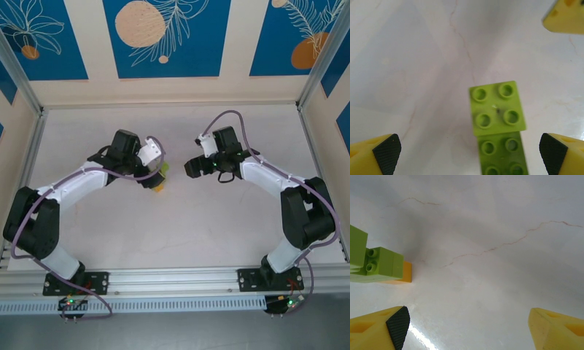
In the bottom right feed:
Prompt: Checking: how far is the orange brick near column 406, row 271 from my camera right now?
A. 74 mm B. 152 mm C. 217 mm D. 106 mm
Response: C.

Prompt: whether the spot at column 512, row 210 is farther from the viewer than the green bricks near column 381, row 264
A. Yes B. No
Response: A.

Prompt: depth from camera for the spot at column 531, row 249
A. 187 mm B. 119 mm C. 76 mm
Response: A.

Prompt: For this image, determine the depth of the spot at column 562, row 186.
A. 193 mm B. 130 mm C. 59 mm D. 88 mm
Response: A.

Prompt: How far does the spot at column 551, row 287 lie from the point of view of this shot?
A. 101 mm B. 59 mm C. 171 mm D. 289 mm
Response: C.

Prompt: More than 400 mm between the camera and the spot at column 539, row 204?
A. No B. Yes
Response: A.

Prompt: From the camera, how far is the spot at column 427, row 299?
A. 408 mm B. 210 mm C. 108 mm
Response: B.

